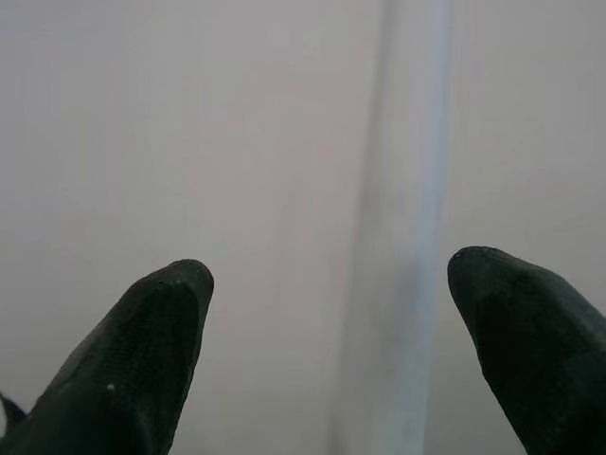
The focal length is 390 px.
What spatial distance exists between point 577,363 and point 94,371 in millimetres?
74

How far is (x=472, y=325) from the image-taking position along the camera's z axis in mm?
86

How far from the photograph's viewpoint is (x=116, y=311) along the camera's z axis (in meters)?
0.071

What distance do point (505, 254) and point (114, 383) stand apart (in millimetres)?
81

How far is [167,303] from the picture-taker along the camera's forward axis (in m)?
0.074

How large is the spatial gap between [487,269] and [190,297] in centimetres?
6.4

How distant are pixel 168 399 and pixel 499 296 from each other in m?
0.068

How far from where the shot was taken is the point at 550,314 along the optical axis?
6.5 cm

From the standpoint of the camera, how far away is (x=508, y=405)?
0.076m

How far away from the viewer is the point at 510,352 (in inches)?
2.94

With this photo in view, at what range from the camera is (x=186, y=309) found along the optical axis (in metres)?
0.080

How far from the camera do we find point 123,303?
73mm

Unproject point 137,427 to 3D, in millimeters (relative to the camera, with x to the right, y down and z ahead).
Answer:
(-27, 32, 61)

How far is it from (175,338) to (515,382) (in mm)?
67

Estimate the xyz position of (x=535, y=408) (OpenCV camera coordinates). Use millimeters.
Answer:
(40, 32, 66)

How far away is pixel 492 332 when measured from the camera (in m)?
0.078

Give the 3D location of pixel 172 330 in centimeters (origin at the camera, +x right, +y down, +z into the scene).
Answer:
(-2.5, 2.0, 7.3)
